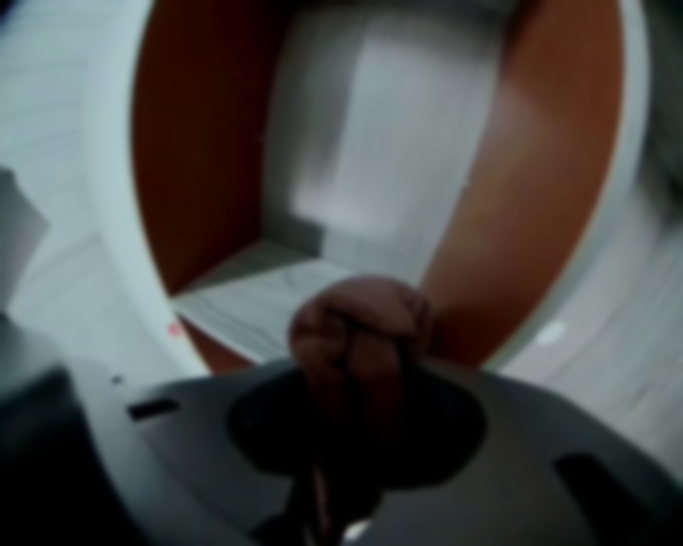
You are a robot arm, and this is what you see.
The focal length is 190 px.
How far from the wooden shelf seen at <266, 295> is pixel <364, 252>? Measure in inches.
4.3

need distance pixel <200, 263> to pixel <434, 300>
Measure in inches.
8.3

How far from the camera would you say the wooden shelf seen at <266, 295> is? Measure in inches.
6.3

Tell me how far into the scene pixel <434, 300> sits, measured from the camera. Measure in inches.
5.6

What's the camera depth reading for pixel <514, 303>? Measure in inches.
2.3

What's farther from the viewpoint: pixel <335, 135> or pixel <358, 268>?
pixel <358, 268>

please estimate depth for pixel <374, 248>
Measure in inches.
7.7

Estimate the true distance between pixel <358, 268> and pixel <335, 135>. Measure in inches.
5.6

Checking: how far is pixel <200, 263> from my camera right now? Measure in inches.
6.1

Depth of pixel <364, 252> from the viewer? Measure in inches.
8.0

